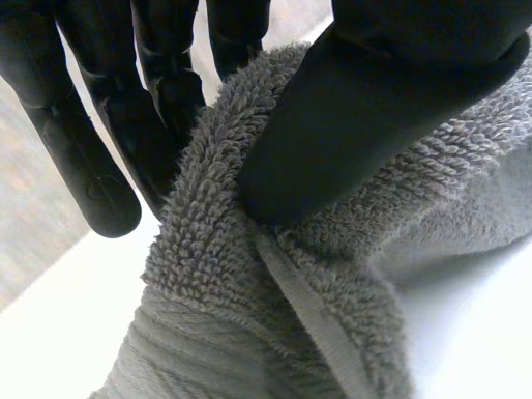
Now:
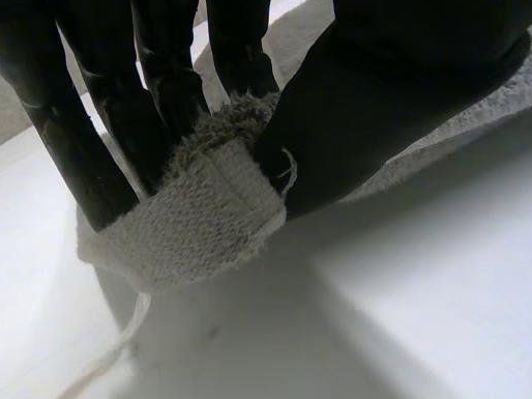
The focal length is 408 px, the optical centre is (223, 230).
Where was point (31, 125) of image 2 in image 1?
[74, 248]
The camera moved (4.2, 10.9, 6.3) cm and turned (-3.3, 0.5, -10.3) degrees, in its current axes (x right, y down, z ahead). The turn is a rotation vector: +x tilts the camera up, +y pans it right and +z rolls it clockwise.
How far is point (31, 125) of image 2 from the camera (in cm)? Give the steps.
In image 1: (74, 248)
Lens distortion: small
Corrected for the turn = (74, 248) rotated by (3.3, -0.5, 10.3) degrees = (71, 197)
Disparity in y = 197 - 125 = 72 px
Pixels from centre = 197 - 230 = -33 px
Depth = (focal length · move down - pixels from centre · move ahead) / disparity = (408 · 10.9 - (-33) · 6.3) / 72 = (4447.2 - (-207.9)) / 72 = 4655.1 / 72 = 64.7 cm
